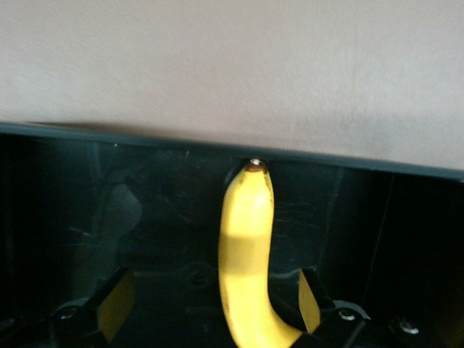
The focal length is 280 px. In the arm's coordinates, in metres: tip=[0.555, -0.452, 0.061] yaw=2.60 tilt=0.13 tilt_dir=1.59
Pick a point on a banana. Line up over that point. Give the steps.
Banana: at (255, 325)
Where the gripper would land: (216, 252)
Error right in the image ≈ 0.026 m
Error up in the image ≈ -0.053 m
Image right, in the arm's axes = (cos(yaw), sin(yaw)) = (cos(2.60), sin(2.60)) = (-0.857, 0.516)
Image up, in the arm's axes = (-sin(yaw), cos(yaw)) = (-0.516, -0.857)
Move = error right · image right + error up · image up = 0.026 · (-0.857, 0.516) + (-0.053) · (-0.516, -0.857) = (0.005, 0.059) m
Goal = tip + move = (0.555, -0.452) + (0.005, 0.059) = (0.560, -0.393) m
Length of the move = √(0.005² + 0.059²) = 0.059 m
Lined up before the move (within 0.02 m)? 0.059 ≥ 0.02, so no
